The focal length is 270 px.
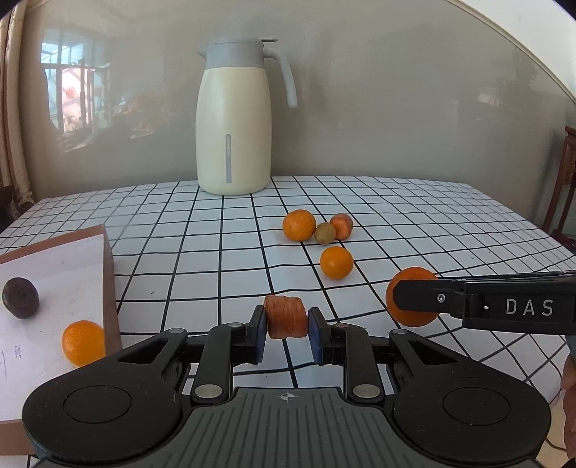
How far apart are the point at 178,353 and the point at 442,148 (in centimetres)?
75.1

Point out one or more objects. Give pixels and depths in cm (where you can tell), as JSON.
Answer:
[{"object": "brown box", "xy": [110, 273]}, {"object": "cream jug", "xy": [233, 118], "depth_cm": 36.8}, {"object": "small orange", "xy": [84, 343], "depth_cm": 12.8}, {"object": "small brownish-green fruit", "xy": [325, 233], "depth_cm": 29.7}, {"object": "dark round fruit", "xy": [21, 298]}, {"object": "checked cloth", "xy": [432, 216], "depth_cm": 40.9}]

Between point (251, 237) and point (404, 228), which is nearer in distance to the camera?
point (251, 237)

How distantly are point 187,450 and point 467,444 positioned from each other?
0.058 m

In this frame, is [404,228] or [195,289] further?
[404,228]

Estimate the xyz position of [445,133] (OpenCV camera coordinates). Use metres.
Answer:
(0.417, -0.307, 0.578)

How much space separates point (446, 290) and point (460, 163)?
2.337 ft

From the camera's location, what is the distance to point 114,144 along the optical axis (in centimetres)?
45.5

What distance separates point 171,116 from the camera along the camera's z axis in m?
0.459

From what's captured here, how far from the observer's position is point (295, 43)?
427mm

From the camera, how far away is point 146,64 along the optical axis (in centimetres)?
39.0

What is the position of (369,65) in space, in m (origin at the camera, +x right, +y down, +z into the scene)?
(0.177, -0.402, 0.470)

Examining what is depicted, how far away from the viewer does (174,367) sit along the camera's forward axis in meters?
0.075

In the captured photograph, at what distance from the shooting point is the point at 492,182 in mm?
685

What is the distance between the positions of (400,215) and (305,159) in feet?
0.832

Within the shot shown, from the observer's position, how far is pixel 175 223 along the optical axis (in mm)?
340

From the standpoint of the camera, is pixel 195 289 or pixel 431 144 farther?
pixel 431 144

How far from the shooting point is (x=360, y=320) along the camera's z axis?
20.8 centimetres
